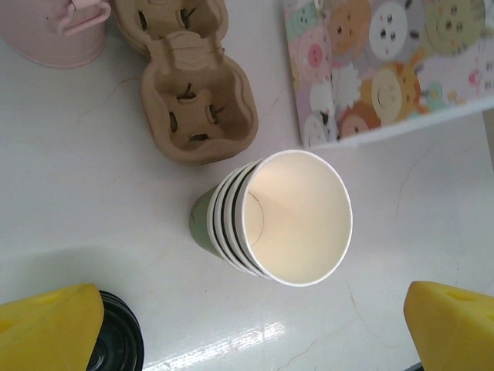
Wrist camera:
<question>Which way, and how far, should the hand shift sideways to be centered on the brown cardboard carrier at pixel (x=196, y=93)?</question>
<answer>Left: 0.058 meters</answer>
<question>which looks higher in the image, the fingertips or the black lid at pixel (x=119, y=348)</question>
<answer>The fingertips</answer>
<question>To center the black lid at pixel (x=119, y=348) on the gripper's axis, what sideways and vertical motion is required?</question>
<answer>Left: 0.105 meters; down: 0.150 meters</answer>
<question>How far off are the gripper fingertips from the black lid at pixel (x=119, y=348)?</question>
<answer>0.204 meters</answer>
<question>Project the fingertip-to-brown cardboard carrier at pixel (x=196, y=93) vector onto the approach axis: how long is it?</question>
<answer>0.265 meters</answer>
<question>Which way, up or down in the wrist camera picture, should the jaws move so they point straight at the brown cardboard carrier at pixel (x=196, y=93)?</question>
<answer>Up</answer>
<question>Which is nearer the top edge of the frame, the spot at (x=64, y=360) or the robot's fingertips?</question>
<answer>The robot's fingertips</answer>
